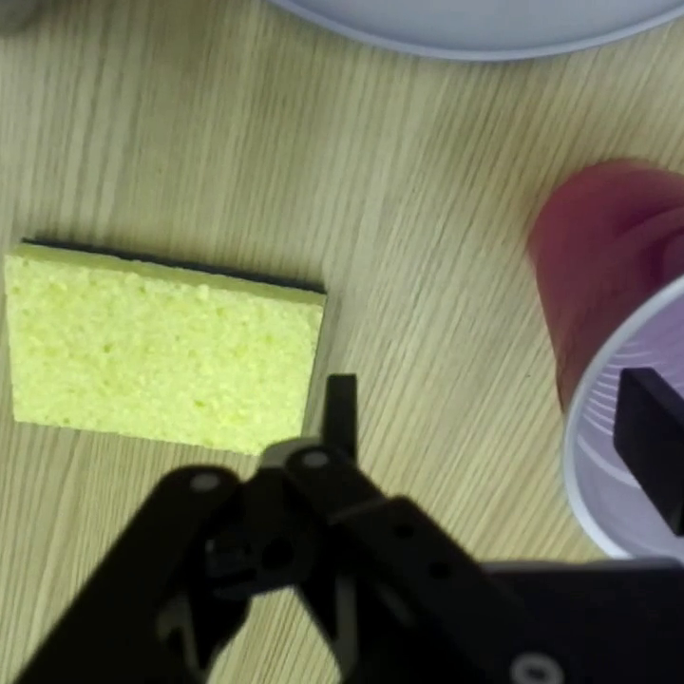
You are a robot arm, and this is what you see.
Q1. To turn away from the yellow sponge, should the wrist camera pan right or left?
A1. right

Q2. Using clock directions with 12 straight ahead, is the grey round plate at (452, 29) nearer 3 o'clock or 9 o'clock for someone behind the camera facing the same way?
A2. 3 o'clock

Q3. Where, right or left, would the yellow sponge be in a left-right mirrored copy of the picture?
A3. right

